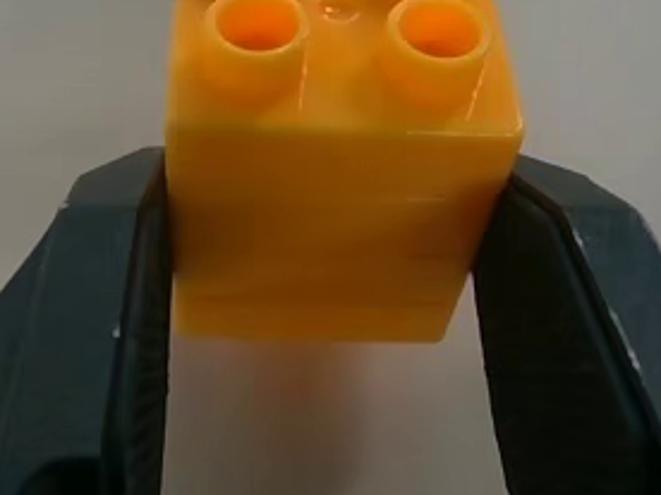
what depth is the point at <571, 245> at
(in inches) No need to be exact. I'd say 3 in.
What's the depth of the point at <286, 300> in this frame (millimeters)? It's about 104 mm away.
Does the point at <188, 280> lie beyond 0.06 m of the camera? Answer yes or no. yes
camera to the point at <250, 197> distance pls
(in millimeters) About 90 mm from the camera.
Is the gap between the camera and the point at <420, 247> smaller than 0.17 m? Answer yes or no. yes
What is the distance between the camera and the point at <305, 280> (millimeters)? I'd estimate 101 mm.
